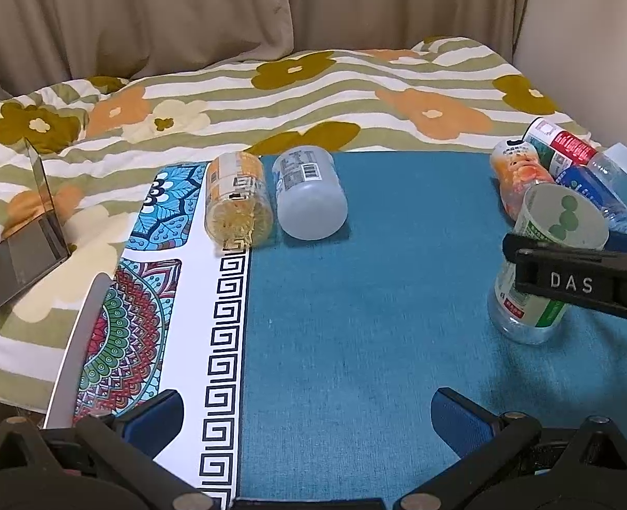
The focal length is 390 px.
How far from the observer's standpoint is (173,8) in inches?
44.36

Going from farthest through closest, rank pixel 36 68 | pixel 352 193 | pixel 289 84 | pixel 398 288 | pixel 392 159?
1. pixel 36 68
2. pixel 289 84
3. pixel 392 159
4. pixel 352 193
5. pixel 398 288

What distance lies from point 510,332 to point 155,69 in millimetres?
1569

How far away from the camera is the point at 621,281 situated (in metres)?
0.13

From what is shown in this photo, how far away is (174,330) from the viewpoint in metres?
0.28

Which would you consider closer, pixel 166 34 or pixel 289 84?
pixel 289 84

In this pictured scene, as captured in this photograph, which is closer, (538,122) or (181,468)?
(181,468)

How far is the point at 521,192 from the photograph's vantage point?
1.036ft

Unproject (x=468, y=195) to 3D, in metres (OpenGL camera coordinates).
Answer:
(0.161, 0.066, -0.379)

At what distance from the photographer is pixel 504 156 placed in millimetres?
355

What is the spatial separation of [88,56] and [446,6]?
1.42m

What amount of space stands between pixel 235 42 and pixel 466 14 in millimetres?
910

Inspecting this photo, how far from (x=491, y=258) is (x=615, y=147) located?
0.40m

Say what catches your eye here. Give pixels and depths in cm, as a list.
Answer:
- laptop [28, 251]: 64.4 cm
- patterned mat [134, 319]: 29.3 cm
- white container [310, 194]: 30.7 cm
- flowered duvet [315, 96]: 91.6 cm

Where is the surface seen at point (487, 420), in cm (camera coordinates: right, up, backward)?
(5.2, -4.7, -9.8)

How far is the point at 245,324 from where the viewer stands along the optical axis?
0.29m

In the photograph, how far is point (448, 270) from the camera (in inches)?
12.28

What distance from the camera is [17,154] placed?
32.83 inches
